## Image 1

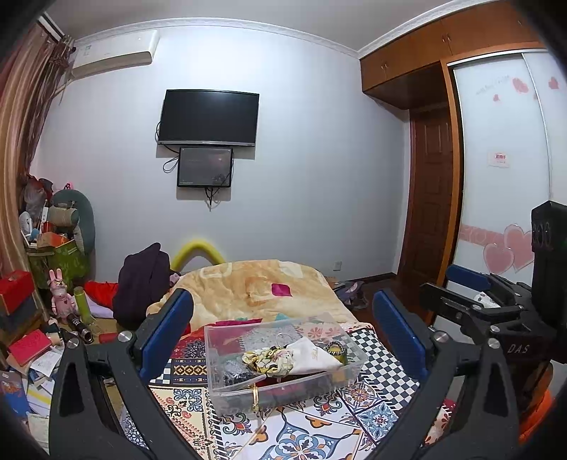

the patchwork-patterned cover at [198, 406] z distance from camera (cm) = 24.5
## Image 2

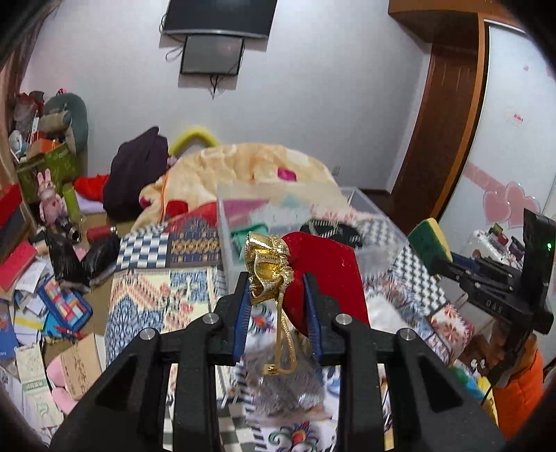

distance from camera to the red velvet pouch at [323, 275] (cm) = 13.2
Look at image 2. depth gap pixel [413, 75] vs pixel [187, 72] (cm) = 49.7
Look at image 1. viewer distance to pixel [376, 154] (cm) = 201.2
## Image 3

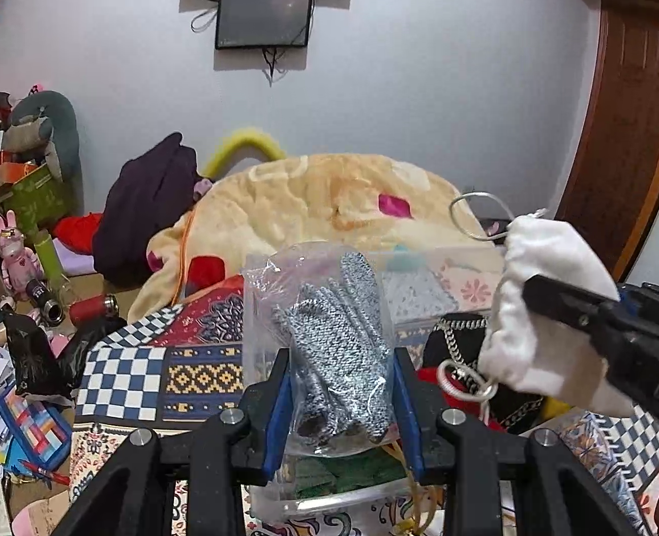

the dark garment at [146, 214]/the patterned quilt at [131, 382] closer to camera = patterned quilt
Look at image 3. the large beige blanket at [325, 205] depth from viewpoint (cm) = 70.4
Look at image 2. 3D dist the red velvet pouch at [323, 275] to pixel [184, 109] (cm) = 155.8
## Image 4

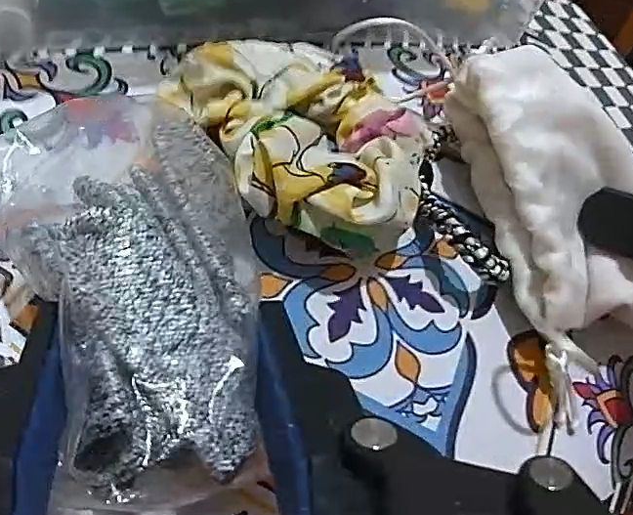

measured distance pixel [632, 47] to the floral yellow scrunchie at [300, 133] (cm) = 147.8
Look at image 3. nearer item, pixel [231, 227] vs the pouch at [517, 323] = pouch at [517, 323]
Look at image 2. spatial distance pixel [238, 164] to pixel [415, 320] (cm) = 76.4
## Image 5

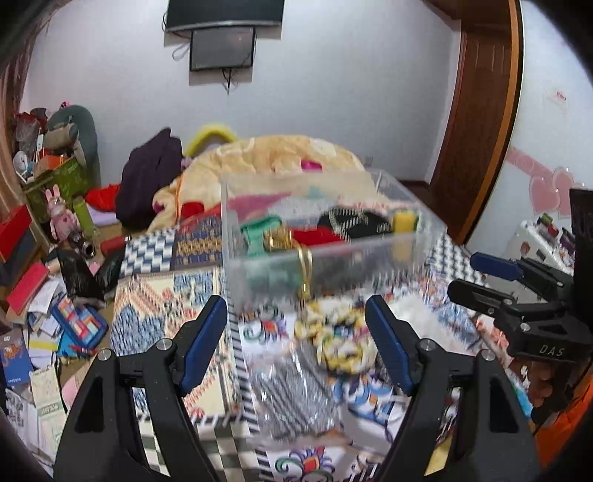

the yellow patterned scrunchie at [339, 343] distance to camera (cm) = 17.9
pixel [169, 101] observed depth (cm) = 111.2
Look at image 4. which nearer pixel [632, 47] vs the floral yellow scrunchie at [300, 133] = floral yellow scrunchie at [300, 133]
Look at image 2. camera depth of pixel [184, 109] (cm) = 124.1
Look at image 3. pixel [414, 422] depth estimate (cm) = 7.6
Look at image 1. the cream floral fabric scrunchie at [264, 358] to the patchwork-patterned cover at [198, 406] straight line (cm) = 14.7
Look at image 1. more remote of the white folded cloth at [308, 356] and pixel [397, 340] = white folded cloth at [308, 356]
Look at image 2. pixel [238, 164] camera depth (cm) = 80.7
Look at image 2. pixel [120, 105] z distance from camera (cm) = 101.9
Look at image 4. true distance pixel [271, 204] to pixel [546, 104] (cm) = 9.9
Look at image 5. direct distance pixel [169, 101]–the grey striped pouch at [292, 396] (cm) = 163.1
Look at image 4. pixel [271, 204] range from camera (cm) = 14.9
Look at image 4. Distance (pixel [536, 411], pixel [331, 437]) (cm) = 10.8
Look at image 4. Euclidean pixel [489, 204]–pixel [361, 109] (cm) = 5.3
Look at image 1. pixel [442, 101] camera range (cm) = 148.8
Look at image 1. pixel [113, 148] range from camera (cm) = 120.6
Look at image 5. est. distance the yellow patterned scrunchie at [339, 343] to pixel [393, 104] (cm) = 203.0
